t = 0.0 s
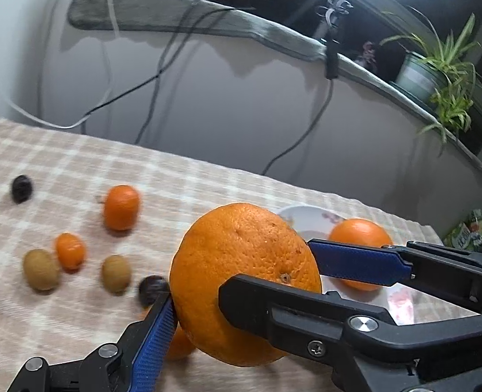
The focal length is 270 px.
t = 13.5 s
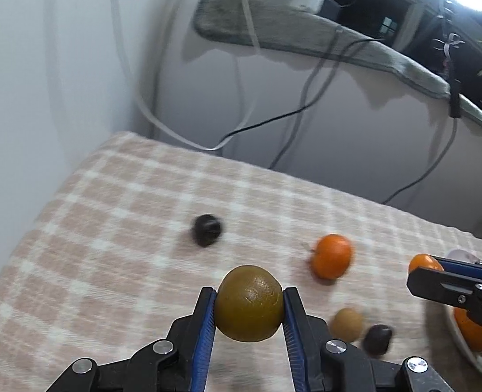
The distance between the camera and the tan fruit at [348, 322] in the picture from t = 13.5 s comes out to 6.6 in.
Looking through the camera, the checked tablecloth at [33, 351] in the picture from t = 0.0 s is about 4.3 in away.
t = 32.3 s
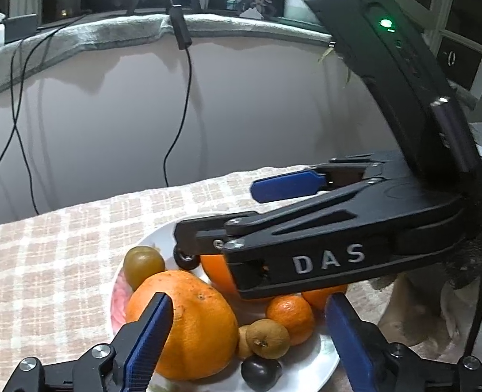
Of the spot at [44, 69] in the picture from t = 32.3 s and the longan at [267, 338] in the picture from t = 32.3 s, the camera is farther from the spot at [44, 69] in the picture from t = 32.3 s.
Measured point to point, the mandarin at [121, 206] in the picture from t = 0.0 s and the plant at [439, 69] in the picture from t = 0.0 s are 25.8 in apart.
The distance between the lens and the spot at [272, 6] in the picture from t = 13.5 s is 12.9 in.
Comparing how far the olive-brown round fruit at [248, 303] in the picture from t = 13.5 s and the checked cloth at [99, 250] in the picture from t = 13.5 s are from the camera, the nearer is the olive-brown round fruit.
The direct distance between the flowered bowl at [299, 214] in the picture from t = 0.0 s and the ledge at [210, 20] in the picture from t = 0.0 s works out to 12.7 in.
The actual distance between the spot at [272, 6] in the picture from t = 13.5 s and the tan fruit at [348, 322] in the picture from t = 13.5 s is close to 15.9 in.
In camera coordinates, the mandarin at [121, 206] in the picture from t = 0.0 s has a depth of 7.9 in.
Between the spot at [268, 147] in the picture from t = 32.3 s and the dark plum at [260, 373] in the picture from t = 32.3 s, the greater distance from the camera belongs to the spot at [268, 147] in the picture from t = 32.3 s.
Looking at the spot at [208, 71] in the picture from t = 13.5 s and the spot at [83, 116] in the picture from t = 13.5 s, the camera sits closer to the spot at [83, 116] in the picture from t = 13.5 s.
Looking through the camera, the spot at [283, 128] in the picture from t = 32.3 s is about 21.0 in away.
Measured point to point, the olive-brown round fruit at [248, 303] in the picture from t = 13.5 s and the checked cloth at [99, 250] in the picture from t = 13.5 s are 5.5 in apart.
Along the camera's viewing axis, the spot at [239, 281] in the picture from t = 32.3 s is 3.2 in out.
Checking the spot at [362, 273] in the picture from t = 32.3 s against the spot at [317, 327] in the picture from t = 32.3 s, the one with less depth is the spot at [362, 273] in the picture from t = 32.3 s.
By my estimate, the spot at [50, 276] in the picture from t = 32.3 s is 8.0 in from the camera.
